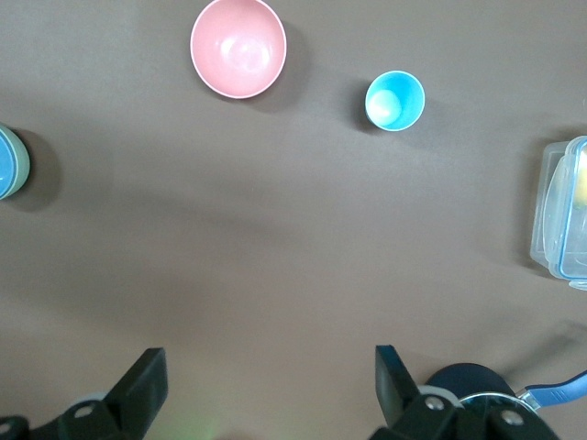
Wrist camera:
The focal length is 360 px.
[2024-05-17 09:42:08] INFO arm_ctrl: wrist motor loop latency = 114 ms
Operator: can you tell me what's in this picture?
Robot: it's a view down onto a plain greyish surface with a few bowls, cups and containers spread around it, and dark gripper fingers along the bottom edge.
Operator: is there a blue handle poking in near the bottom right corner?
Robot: yes, there is
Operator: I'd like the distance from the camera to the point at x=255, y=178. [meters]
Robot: 0.581 metres
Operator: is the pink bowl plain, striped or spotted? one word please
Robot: plain
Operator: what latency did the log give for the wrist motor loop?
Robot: the log gave a latency of 114 ms.
